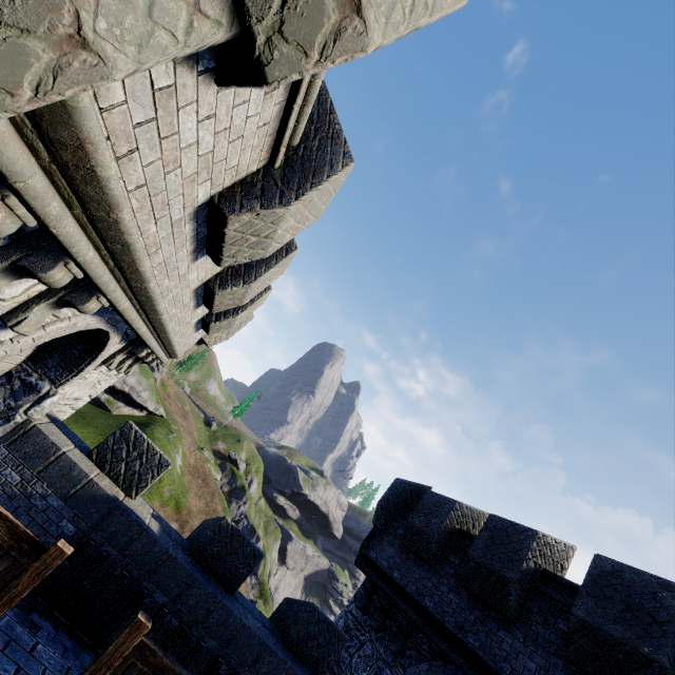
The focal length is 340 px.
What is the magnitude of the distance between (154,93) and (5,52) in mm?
720

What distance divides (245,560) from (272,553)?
65445 mm

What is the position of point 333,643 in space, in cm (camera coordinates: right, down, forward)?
(-9, 725, 799)

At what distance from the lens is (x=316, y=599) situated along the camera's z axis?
75.3m

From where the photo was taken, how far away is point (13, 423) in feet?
19.8

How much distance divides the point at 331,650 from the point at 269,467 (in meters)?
74.1

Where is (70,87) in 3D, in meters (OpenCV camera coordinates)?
(-1.11, -1.04, 1.40)

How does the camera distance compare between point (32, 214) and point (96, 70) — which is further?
point (32, 214)

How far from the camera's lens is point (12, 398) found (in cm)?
607

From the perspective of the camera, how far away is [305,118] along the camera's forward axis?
3.46 metres

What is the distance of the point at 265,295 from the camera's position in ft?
28.4

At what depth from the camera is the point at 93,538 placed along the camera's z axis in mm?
6125

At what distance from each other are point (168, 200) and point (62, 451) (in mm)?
5930

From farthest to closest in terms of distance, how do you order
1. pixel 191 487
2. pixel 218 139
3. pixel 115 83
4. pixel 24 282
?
1. pixel 191 487
2. pixel 24 282
3. pixel 218 139
4. pixel 115 83

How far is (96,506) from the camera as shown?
627cm

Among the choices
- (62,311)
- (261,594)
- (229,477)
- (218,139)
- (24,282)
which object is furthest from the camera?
(229,477)

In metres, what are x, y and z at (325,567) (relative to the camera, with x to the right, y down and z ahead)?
(-2.79, 53.00, 77.62)

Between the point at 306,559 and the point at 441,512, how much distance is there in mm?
77936

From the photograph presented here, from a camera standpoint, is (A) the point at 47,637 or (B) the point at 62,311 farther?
(A) the point at 47,637

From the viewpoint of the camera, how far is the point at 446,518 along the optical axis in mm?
9523

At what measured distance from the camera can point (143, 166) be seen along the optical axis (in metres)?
2.31

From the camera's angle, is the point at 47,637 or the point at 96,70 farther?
the point at 47,637

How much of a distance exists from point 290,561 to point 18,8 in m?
85.6
